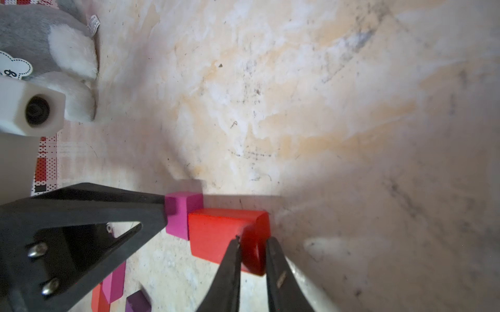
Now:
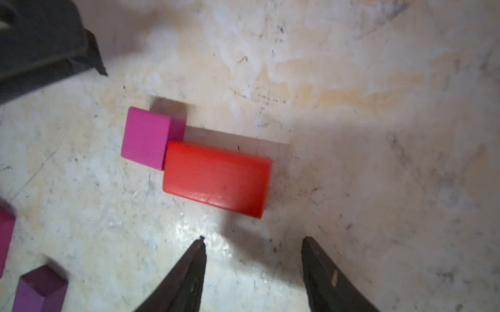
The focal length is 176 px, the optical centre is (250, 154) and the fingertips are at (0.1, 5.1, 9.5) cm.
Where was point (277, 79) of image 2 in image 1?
[261, 136]
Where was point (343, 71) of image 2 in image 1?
[318, 116]
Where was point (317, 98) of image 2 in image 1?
[298, 147]
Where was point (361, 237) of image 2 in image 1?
[375, 308]
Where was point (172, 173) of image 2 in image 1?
[194, 240]
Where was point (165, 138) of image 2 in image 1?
[186, 211]
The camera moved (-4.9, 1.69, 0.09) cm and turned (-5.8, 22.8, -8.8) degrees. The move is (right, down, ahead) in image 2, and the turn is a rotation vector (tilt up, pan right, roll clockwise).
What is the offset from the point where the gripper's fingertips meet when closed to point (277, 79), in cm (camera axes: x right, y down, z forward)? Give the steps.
In image 1: (261, 136)
Lens distortion: small
Without the rotation = (261, 136) rotated by (5.8, -22.8, 8.8) degrees = (193, 112)
Parallax in x = 193 − 277 = -84 px
Pixels from centre = 193 − 250 = -57 px
Depth = (focal length × move right − pixels from centre × move ahead) ÷ parallax = (176 × (-4.9) − (-57) × 0.09) ÷ (-84) = (-862.4 − (-5.13)) ÷ (-84) = -857.27 ÷ (-84) = 10.2 cm
Right of the camera ≈ 1.6 cm
Down from the camera ≈ -4.0 cm
From the fingertips = (right, down, depth) − fingertips = (1.6, -4.0, 10.2) − (0.1, 5.1, 9.5) = (1.5, -9.1, 0.7) cm
Between the fingers? no
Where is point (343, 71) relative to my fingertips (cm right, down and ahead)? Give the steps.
In image 1: (318, 116)
Lens distortion: small
Without the rotation = (318, 116) rotated by (5.8, -22.8, 8.8) degrees = (252, 105)
Parallax in x = 252 − 343 = -91 px
Pixels from centre = 252 − 250 = 2 px
Depth = (focal length × move right − pixels from centre × move ahead) ÷ parallax = (176 × (-4.9) − 2 × 0.09) ÷ (-91) = (-862.4 − 0.18) ÷ (-91) = -862.58 ÷ (-91) = 9.5 cm
Right of the camera ≈ 5.0 cm
Down from the camera ≈ -4.2 cm
From the fingertips = (right, down, depth) − fingertips = (5.0, -4.2, 9.5) − (0.1, 5.1, 9.5) = (4.9, -9.3, 0.0) cm
Between the fingers? no
